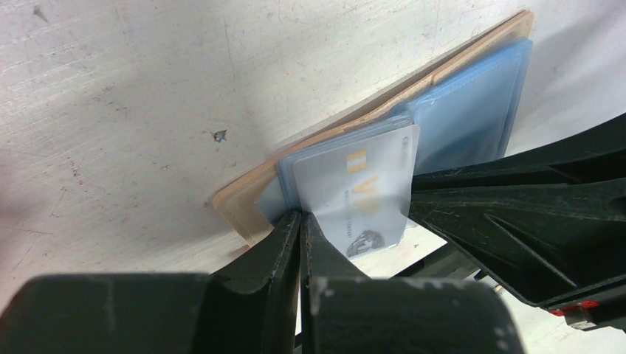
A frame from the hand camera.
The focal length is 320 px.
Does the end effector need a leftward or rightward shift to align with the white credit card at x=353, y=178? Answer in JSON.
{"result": "right"}
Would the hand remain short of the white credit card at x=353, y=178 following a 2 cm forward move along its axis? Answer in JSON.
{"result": false}
